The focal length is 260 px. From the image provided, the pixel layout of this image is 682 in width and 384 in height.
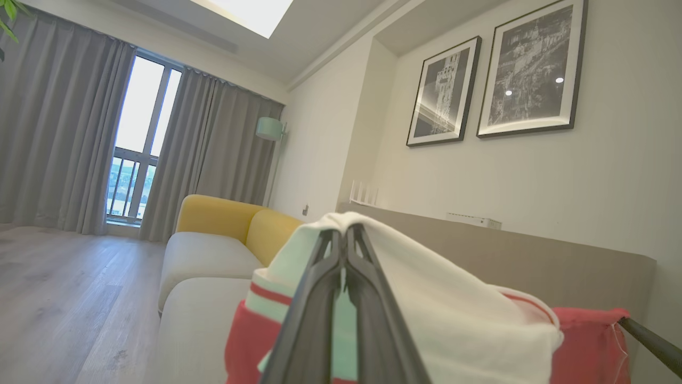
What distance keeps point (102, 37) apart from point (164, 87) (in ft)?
2.220

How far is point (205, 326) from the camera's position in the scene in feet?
2.712

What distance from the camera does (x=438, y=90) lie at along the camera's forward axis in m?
1.606

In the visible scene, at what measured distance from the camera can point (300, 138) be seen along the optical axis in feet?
8.959

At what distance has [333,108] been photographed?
2.216 meters

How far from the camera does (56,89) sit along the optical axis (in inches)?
92.13

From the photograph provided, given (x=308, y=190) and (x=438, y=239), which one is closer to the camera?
(x=438, y=239)

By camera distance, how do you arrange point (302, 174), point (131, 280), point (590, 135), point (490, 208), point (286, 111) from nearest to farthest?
point (590, 135)
point (490, 208)
point (131, 280)
point (302, 174)
point (286, 111)

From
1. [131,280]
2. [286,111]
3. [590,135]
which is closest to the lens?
[590,135]

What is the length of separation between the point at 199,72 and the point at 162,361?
319.1cm

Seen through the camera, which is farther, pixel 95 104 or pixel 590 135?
pixel 95 104

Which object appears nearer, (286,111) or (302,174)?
(302,174)

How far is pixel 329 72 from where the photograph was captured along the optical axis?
2456mm

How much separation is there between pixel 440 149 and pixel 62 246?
3.045 meters

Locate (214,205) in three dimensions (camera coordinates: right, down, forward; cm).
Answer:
(-115.8, 1.5, 237.2)

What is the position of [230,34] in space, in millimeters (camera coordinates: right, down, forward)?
(-1125, -1731, 2606)

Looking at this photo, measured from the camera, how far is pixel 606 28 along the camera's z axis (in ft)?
3.090

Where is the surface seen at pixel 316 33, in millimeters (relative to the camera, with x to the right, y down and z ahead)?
(-220, -1548, 2342)

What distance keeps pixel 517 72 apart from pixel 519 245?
88.7 cm

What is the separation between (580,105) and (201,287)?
1726mm

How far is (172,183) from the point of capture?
291.4cm

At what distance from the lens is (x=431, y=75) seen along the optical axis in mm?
1681

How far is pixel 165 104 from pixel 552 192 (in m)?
3.607
